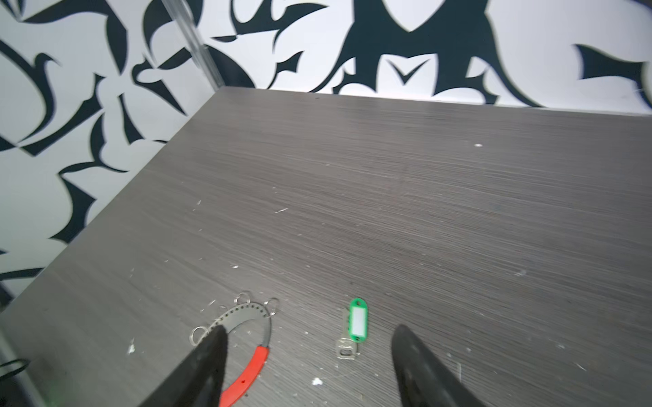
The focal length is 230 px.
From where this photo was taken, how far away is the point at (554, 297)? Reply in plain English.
In this image, the depth of the point at (554, 297) is roughly 258 mm.

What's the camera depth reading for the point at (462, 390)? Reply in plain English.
In this image, the depth of the point at (462, 390) is roughly 61 mm.

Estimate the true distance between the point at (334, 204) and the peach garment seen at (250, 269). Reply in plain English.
This photo doesn't show any peach garment.

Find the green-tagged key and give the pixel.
(358, 321)

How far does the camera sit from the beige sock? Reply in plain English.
I can't answer that: there isn't a beige sock in the photo.

